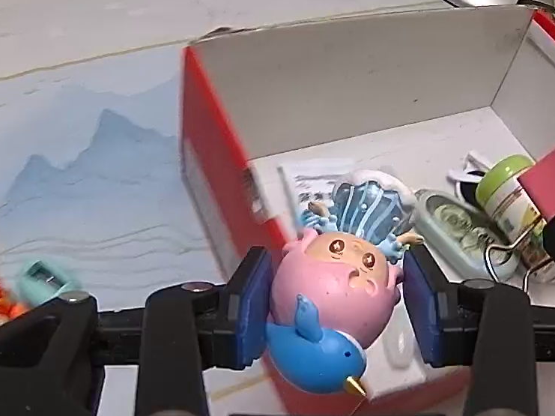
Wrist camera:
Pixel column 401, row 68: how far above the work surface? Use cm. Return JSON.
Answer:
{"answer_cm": 6.5}
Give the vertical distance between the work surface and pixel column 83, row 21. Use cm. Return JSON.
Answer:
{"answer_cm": 0.0}
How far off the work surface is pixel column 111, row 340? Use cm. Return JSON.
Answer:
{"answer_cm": 20.5}
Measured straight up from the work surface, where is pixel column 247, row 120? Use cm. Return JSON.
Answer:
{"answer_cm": 4.3}
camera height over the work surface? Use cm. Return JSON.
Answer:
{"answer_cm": 30.3}
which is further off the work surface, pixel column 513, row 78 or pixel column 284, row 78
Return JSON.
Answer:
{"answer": "pixel column 284, row 78"}
